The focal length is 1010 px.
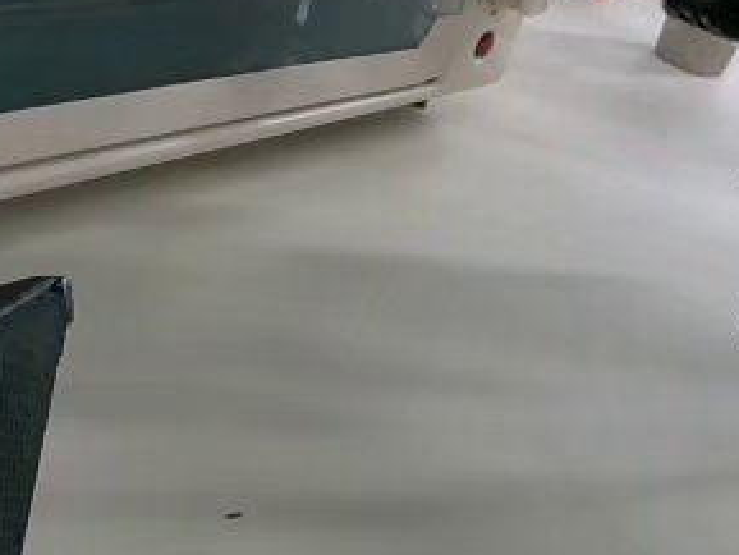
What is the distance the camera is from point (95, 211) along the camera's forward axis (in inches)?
13.78

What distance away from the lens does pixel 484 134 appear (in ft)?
1.570

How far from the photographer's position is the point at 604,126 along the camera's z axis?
0.520m

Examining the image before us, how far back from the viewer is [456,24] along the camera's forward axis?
42.7 centimetres

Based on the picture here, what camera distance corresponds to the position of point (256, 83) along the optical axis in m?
0.359

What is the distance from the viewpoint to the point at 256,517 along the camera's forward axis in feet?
0.833

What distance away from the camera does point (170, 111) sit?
33.3cm

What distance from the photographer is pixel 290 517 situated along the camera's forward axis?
10.10 inches

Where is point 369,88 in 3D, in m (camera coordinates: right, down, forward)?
(0.000, -0.077, 0.409)

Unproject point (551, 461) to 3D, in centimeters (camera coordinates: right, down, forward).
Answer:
(5.3, 5.4, 29.7)

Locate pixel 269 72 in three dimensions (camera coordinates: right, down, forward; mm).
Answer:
(-36, -74, 362)

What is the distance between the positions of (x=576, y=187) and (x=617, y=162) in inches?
1.76

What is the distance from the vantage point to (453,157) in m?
0.452
